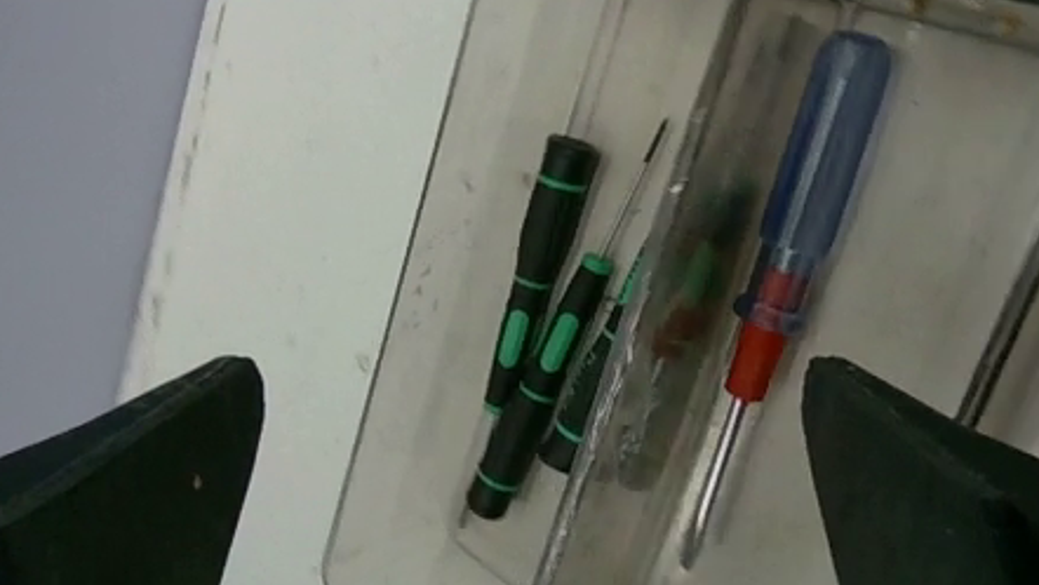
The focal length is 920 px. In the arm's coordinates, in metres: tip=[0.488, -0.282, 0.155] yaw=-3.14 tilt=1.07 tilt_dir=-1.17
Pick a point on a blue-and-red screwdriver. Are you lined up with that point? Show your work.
Blue-and-red screwdriver: pixel (795, 247)
Spot straight below the gripper: (822, 355)
Error right in the image ≈ 0.000 m
Error up in the image ≈ 0.029 m
Image right, in the arm's axes = (cos(yaw), sin(yaw)) = (cos(-3.14), sin(-3.14)) = (-1.000, -0.002)
Image up, in the arm's axes = (-sin(yaw), cos(yaw)) = (0.002, -1.000)
Move = error right × image right + error up × image up = 0.000 × (-1.000, -0.002) + 0.029 × (0.002, -1.000) = (0.000, -0.029) m
New position = tip + move = (0.488, -0.282) + (0.000, -0.029) = (0.488, -0.311) m
Length of the move = √(0.000² + (-0.029)²) = 0.029 m
Lined up (within 0.02 m)? 0.029 ≥ 0.02, so no
